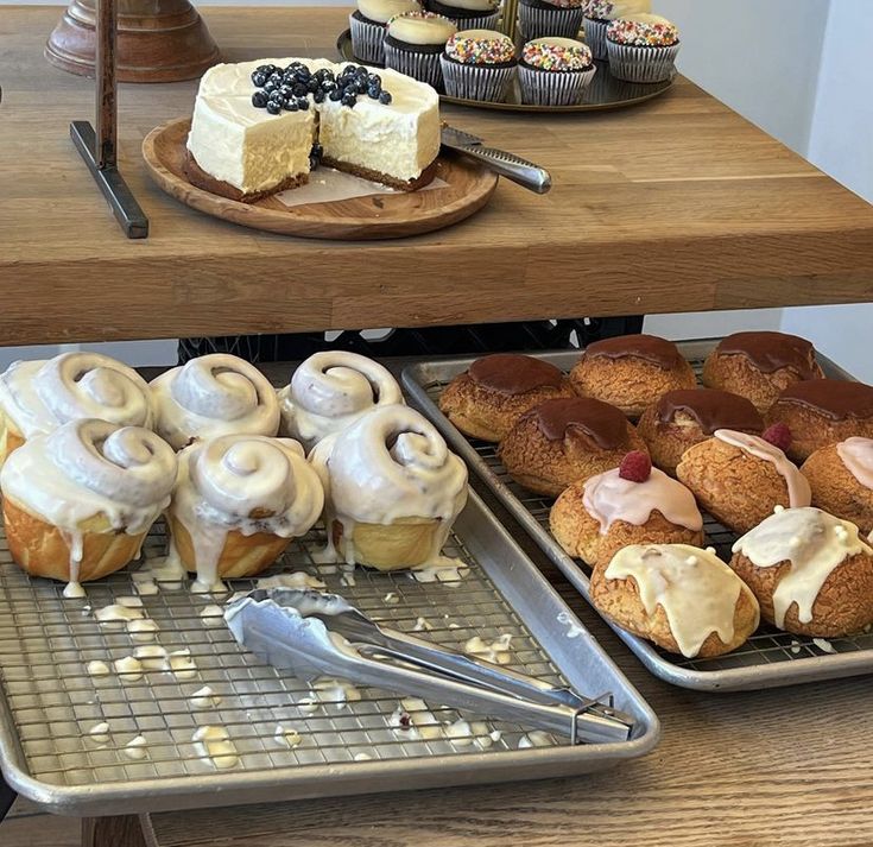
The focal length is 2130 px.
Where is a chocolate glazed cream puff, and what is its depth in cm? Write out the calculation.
Pixel: (567, 443)
Endpoints: (503, 461), (631, 425)
Span in pixels = sqrt((631 - 503)^2 + (461 - 425)^2) = 133 px
Real span: about 8.5 cm
Distance from the camera = focal length * real span / span in pixels = 2130 * 8.5 / 133 = 136.1 cm
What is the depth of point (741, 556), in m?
1.26
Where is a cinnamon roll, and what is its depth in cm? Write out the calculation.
Pixel: (390, 490)
Endpoints: (381, 408), (399, 567)
Span in pixels = sqrt((399 - 381)^2 + (567 - 408)^2) = 160 px
Real span: about 9.5 cm
Distance from the camera = focal length * real span / span in pixels = 2130 * 9.5 / 160 = 126.5 cm
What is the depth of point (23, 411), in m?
1.26
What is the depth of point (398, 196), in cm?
160.2
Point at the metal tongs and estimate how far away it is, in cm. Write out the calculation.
Pixel: (406, 663)
Endpoints: (228, 610), (631, 731)
Span in pixels = sqrt((631 - 228)^2 + (731 - 610)^2) = 421 px
Real span: about 23.1 cm
Distance from the camera = focal length * real span / span in pixels = 2130 * 23.1 / 421 = 116.9 cm
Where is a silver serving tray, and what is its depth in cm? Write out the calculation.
Pixel: (590, 101)
Endpoints: (341, 58), (669, 89)
Span in pixels = sqrt((669 - 341)^2 + (89 - 58)^2) = 329 px
Real span: about 29.3 cm
Distance from the camera = focal length * real span / span in pixels = 2130 * 29.3 / 329 = 189.7 cm
